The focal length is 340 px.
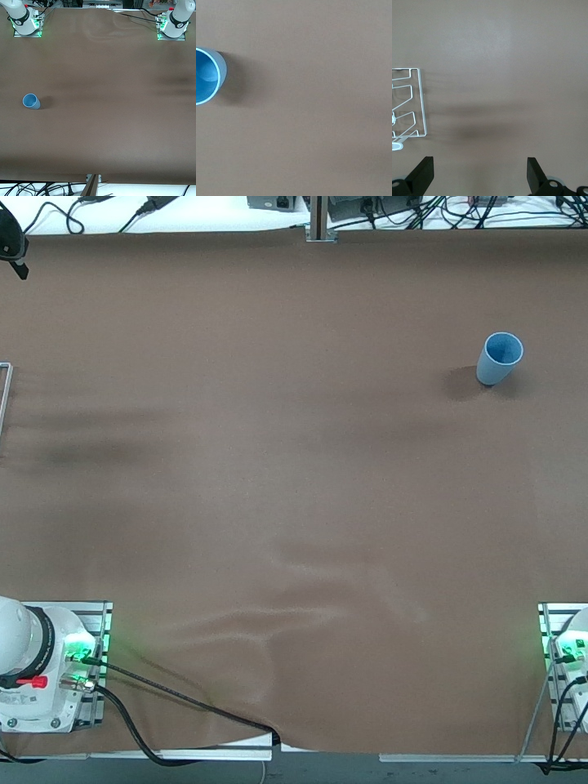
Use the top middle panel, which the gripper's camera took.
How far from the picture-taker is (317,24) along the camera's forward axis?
1.774ft

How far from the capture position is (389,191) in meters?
0.601

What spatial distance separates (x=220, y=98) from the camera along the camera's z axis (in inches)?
22.42

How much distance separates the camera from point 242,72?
0.560m

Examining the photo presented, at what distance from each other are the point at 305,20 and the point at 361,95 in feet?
0.509

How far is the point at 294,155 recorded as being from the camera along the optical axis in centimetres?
58.9

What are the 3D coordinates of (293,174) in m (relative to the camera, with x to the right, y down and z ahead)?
(0.000, 0.134, 0.596)

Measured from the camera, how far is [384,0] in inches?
20.91

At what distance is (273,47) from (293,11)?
0.215 ft

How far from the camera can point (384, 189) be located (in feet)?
1.971

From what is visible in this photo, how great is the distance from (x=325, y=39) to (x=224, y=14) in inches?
6.50

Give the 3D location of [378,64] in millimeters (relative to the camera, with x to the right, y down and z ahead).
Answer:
(140, -56, 553)

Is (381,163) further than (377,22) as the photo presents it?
Yes

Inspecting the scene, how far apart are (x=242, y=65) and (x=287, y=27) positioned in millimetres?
96

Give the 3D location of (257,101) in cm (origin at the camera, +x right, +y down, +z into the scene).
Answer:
(-6.0, 0.5, 56.9)

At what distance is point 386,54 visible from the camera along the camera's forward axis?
0.549 meters

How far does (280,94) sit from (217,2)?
0.585 ft

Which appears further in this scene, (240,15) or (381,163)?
(381,163)

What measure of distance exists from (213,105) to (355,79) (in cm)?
24.1

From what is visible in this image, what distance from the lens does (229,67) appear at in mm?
558

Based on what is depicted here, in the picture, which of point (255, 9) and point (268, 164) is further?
point (268, 164)
